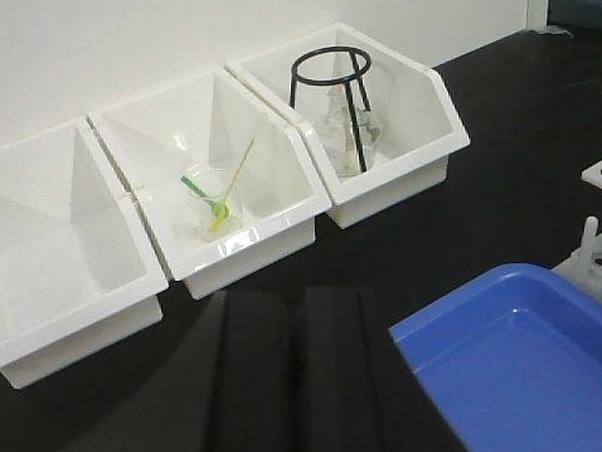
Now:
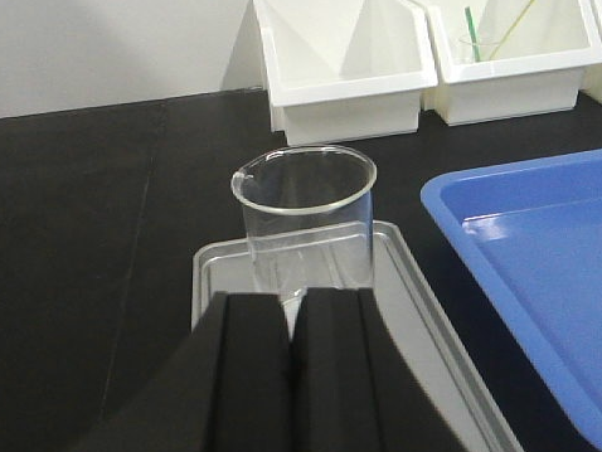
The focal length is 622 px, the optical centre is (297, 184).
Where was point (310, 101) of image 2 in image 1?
[23, 354]
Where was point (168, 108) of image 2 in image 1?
out of view
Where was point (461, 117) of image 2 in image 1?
[207, 289]
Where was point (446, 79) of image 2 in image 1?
[176, 277]
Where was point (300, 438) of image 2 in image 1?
on the gripper
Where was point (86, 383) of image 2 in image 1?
out of view
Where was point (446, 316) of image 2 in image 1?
out of view
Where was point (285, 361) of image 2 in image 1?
on the gripper
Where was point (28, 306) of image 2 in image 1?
out of view
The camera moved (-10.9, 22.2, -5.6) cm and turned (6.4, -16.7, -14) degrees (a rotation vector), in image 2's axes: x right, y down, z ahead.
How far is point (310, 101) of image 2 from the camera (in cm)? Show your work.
Same point in image 1: (23, 354)
Lens distortion: small
Corrected for the turn = (23, 354) rotated by (-6.4, 16.7, 14) degrees = (175, 365)
Parallax in y = 365 − 101 = 264 px
Pixels from centre = 365 − 184 = 181 px
Depth = (focal length × move down − pixels from centre × move ahead) / parallax = (622 × 22.2 − 181 × (-5.6)) / 264 = (13808.4 − (-1013.6)) / 264 = 14822 / 264 = 56.1 cm
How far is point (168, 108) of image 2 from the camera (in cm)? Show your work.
Same point in image 1: out of view, so can't triangulate
Depth by eye ≈ 74.7 cm
